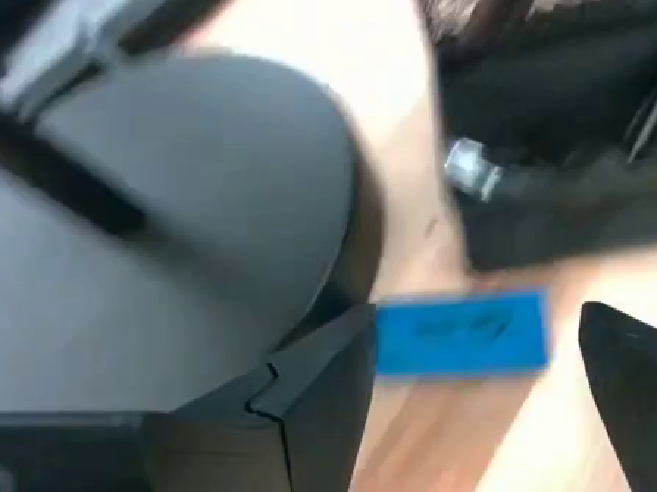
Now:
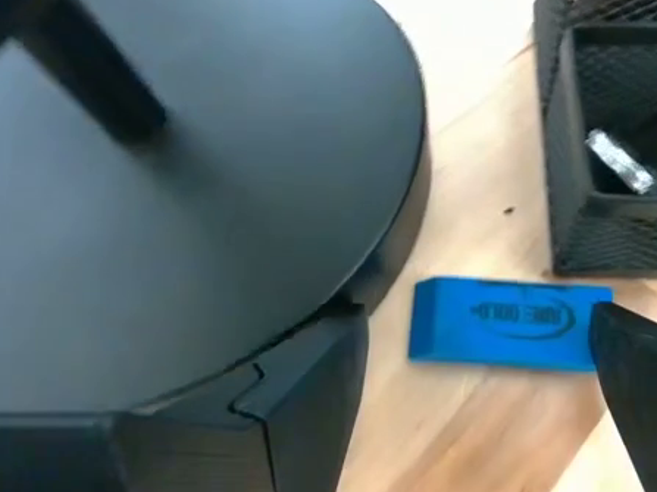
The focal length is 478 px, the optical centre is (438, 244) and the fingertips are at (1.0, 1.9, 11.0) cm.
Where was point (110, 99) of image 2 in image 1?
[93, 208]
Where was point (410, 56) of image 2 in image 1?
[338, 113]
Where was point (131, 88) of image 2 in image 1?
[109, 196]
